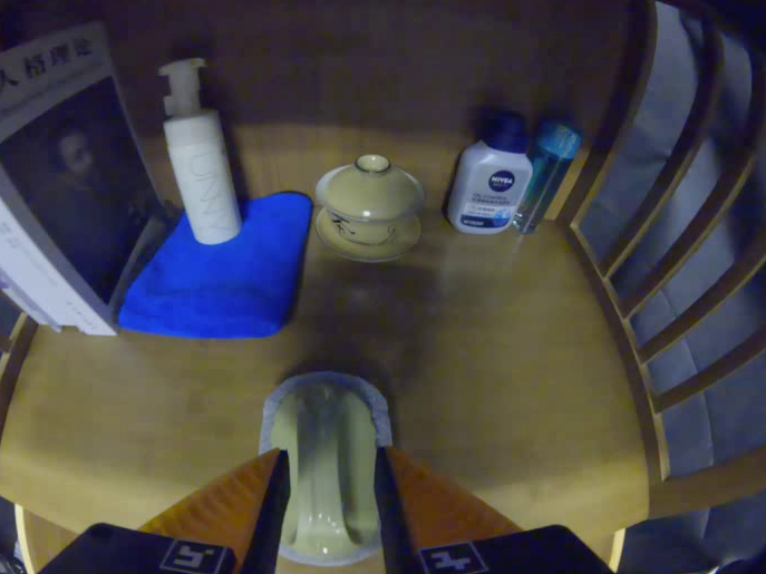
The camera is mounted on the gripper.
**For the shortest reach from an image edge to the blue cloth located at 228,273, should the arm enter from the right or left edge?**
left

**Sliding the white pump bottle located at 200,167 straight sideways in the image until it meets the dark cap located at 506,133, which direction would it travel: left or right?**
right

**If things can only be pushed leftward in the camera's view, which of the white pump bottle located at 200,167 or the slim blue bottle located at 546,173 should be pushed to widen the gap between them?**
the white pump bottle

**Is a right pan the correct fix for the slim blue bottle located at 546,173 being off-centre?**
yes

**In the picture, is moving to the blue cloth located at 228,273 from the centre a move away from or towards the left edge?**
towards

